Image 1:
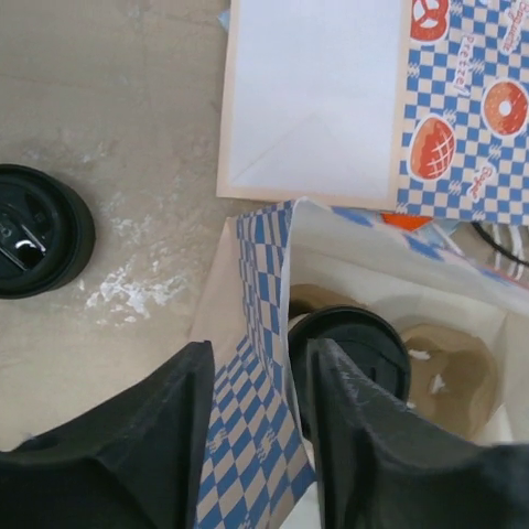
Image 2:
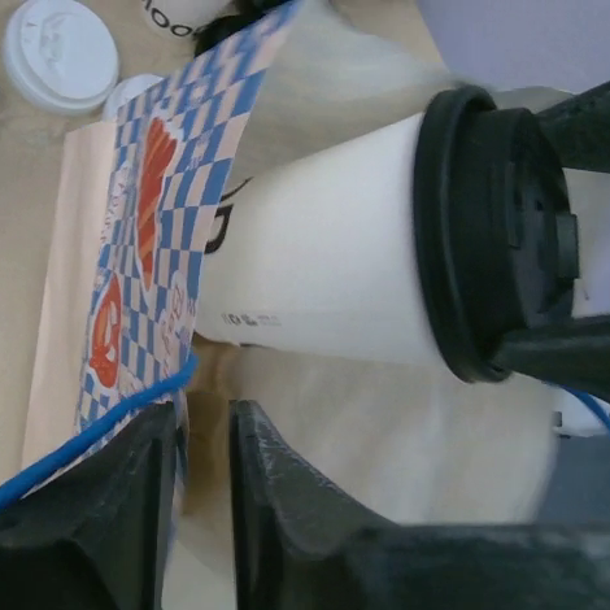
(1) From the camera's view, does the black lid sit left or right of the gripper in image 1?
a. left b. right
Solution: a. left
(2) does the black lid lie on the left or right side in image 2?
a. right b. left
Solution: a. right
